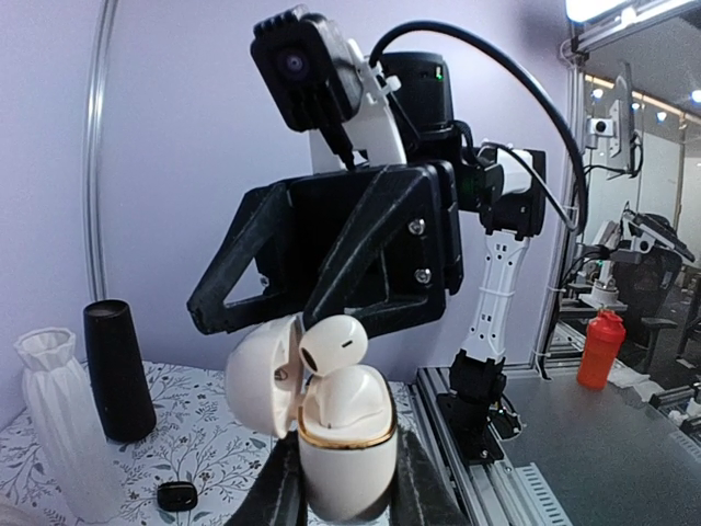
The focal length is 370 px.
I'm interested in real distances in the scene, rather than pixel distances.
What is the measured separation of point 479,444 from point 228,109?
0.75 meters

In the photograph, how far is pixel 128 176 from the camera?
0.69 meters

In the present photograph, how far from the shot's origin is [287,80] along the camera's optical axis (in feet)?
0.47

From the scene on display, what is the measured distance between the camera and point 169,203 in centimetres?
70.2

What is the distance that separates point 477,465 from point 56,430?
21.76 inches

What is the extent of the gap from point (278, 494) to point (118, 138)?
0.82m

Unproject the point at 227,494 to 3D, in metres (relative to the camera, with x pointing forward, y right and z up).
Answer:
(0.406, -0.157, -0.310)

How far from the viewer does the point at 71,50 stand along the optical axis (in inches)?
20.83

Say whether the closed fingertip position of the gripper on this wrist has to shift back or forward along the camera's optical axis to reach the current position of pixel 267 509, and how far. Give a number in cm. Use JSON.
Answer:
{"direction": "back", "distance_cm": 3.3}

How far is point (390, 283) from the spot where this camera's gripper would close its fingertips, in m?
0.08

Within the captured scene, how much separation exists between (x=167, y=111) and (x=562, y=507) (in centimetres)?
96.7

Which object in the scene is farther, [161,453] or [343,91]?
[161,453]

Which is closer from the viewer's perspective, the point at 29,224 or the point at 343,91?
the point at 343,91

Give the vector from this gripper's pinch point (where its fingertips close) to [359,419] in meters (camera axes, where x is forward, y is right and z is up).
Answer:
(-0.022, 0.002, 0.019)

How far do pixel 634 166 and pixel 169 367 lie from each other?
3.214 feet

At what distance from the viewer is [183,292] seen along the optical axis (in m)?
0.74

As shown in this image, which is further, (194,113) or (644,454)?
(194,113)

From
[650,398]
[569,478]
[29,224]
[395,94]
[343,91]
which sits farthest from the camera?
[650,398]

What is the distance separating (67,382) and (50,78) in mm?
579

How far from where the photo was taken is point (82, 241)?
67.7 cm

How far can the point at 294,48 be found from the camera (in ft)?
0.44

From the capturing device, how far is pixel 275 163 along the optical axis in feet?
2.27

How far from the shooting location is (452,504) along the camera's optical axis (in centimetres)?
6.0

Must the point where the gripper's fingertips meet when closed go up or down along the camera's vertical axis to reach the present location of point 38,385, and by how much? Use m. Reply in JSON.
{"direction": "down", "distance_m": 0.072}

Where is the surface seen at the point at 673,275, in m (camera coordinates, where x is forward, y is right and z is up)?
(1.486, 1.763, -0.094)

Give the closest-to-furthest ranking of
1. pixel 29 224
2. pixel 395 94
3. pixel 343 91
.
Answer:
1. pixel 343 91
2. pixel 395 94
3. pixel 29 224

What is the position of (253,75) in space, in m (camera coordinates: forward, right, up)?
(0.653, -0.182, 0.356)
